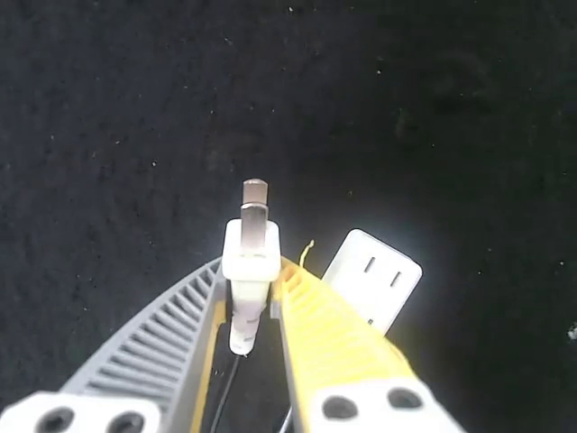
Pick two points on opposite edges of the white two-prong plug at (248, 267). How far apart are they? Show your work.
Physical size: about 1.6 cm
Edge pixels: (222, 267), (279, 267)
Size in pixels = 279 - 222 = 57 px
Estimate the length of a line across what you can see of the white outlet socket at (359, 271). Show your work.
Physical size: about 3.3 cm
Edge pixels: (334, 256), (405, 301)
Size in pixels = sqrt((405 - 334)^2 + (301 - 256)^2) = 84 px
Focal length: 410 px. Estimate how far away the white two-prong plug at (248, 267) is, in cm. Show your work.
Distance = focal length * physical size / size in pixels = 410 * 1.6 / 57 = 11.5 cm
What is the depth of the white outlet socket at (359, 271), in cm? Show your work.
Distance = focal length * physical size / size in pixels = 410 * 3.3 / 84 = 16.1 cm
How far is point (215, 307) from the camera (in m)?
0.109
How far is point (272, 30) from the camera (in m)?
0.182
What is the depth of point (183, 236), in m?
0.178
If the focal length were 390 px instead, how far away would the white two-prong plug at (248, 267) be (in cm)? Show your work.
Distance = focal length * physical size / size in pixels = 390 * 1.6 / 57 = 10.9 cm
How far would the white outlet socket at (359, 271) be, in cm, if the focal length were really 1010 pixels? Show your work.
Distance = focal length * physical size / size in pixels = 1010 * 3.3 / 84 = 39.7 cm
